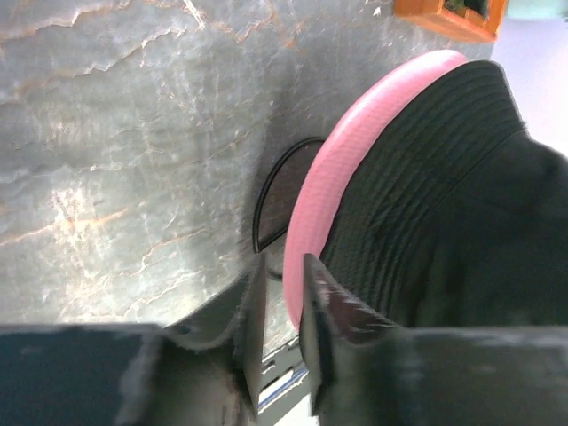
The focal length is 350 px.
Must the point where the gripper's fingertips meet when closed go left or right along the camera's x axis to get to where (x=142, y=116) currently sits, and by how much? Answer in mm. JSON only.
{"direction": "left", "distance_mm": 78}

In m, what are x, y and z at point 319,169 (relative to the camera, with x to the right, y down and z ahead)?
(0.017, -0.026, 0.206)

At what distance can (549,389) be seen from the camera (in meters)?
0.03

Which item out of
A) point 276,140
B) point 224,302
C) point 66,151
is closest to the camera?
point 224,302

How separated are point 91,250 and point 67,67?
9.3cm

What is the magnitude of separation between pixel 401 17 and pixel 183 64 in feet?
0.87

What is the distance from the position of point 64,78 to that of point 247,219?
0.511 feet

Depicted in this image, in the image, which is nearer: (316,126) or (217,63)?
(217,63)

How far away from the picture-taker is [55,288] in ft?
0.59

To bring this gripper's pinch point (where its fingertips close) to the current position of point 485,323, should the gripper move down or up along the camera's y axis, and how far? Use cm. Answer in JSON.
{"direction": "down", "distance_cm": 4.0}

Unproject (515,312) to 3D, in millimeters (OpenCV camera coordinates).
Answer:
(117, 52, 177)

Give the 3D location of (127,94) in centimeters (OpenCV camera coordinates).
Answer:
(-8.4, -6.1, 17.8)

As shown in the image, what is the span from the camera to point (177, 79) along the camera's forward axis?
197 millimetres

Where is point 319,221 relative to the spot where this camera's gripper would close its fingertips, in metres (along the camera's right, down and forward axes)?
(0.021, -0.014, 0.066)

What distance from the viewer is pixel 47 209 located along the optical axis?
16.5 cm

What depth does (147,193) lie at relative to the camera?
204 mm

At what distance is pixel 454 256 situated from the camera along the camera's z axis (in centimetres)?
19.7

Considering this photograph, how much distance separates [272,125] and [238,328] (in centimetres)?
21.6

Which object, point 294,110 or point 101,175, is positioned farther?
point 294,110

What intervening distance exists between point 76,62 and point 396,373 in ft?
0.61

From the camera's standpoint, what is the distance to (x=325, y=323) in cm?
7.6

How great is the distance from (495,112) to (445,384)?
0.23 m

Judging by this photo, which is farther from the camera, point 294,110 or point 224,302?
point 294,110

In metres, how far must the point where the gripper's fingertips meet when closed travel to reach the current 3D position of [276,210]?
0.16

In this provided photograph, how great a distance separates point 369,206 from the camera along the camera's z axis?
8.20 inches

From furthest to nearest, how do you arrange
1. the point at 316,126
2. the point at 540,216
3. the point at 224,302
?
the point at 316,126, the point at 540,216, the point at 224,302

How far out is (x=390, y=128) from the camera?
0.665ft
